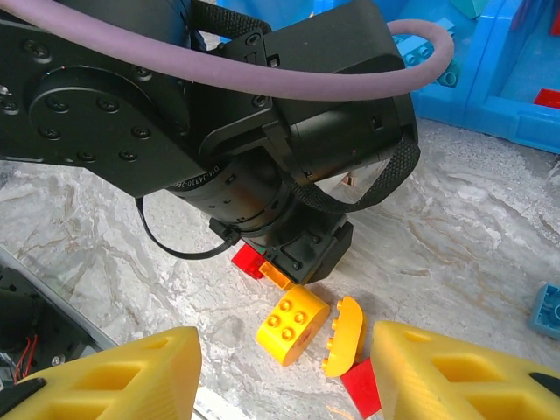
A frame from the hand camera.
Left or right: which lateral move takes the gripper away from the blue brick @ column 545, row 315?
left

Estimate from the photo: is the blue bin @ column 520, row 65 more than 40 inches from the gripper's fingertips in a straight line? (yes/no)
no

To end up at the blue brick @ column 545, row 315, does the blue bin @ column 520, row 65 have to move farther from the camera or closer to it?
closer

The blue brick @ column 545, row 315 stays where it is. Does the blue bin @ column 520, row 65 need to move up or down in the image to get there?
down

